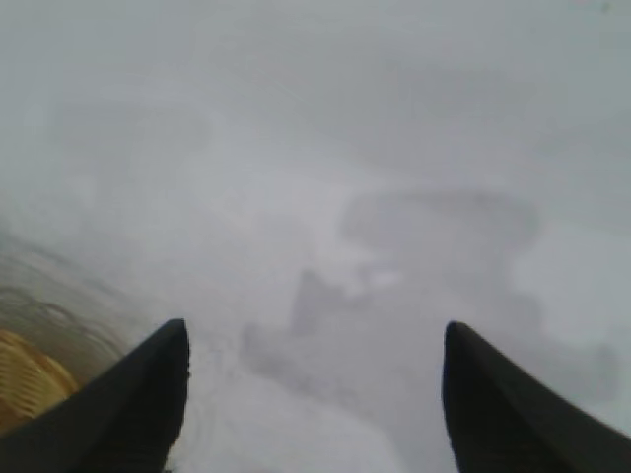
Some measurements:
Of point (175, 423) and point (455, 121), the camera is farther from point (455, 121).
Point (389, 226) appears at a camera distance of 10 inches.
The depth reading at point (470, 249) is 9 inches.
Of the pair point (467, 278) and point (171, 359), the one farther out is point (467, 278).
